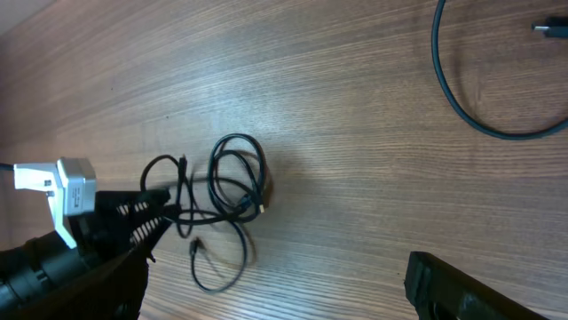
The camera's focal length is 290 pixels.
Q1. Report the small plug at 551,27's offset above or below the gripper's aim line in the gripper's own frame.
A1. 72 mm up

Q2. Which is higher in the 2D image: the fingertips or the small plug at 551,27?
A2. the small plug at 551,27

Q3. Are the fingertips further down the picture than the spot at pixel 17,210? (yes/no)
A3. yes

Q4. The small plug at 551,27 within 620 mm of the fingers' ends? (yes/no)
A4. yes

